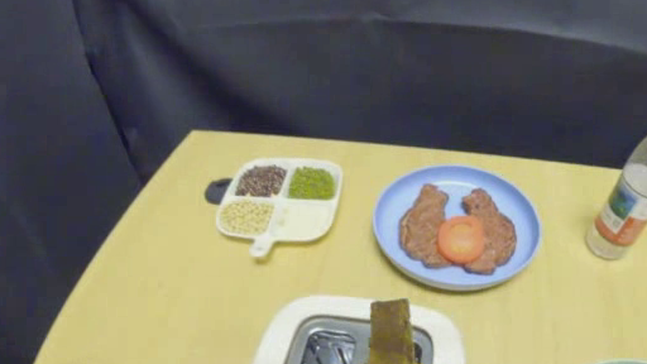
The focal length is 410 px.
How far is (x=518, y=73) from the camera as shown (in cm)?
61.6

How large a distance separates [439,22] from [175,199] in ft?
1.709

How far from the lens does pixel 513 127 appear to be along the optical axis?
68.4 cm

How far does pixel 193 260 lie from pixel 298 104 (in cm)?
39.2

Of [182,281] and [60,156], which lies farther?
[60,156]

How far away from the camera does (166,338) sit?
39.9 cm

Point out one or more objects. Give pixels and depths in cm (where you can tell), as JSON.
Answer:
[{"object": "water bottle", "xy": [640, 190]}, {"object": "blue plate", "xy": [514, 202], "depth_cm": 49.3}, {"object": "white toaster", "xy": [291, 349], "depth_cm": 21.9}]

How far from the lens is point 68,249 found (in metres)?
0.715

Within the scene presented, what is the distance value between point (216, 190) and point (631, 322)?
22.80 inches

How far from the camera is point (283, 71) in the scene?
2.307ft

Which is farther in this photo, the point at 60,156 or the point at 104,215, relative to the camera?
the point at 104,215

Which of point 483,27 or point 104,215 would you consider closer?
point 483,27

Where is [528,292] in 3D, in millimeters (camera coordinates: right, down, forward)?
(227, 144, 401)

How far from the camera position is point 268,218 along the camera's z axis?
51.0 cm

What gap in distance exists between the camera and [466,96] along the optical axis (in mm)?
671

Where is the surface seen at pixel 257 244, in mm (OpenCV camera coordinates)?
(-80, 83, 474)

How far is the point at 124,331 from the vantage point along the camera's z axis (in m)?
0.407

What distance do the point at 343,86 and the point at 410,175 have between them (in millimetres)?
263
